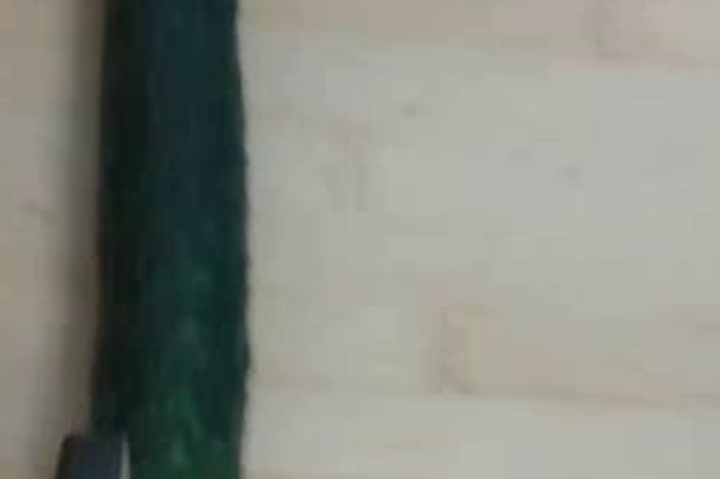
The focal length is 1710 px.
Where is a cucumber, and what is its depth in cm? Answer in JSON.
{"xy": [174, 361], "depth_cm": 40.5}
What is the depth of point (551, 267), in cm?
47.2
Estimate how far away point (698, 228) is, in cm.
48.2
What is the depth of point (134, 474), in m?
0.40
